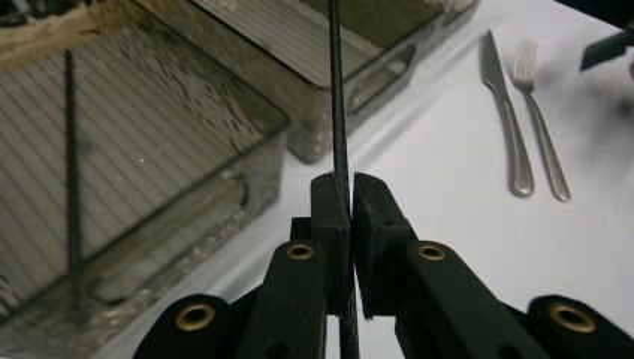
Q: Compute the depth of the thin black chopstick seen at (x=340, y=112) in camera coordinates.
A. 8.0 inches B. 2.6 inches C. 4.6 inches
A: C.
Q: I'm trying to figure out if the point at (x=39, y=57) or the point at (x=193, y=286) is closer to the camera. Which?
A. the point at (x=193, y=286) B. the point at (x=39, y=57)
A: A.
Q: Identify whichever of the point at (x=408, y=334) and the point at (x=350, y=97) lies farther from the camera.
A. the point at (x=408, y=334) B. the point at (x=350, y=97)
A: B.
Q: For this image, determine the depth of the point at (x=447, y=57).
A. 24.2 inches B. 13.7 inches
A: B.
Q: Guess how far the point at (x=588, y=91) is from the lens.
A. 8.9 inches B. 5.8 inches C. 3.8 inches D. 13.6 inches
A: D.
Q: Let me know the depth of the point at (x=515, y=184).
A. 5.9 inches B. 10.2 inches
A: B.
